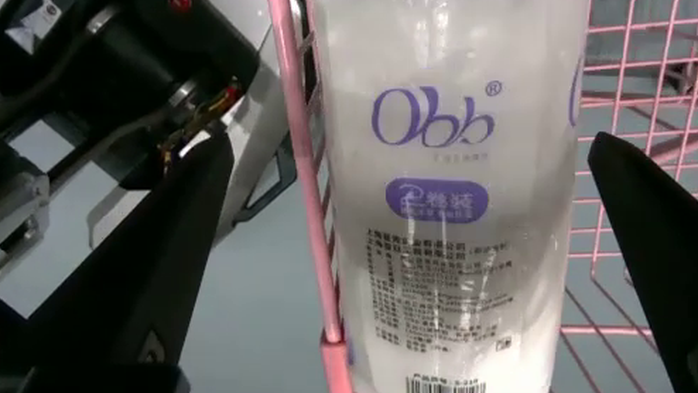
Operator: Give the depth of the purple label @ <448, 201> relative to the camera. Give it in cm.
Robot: 11.0
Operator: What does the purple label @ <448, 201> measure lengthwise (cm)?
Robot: 2.5
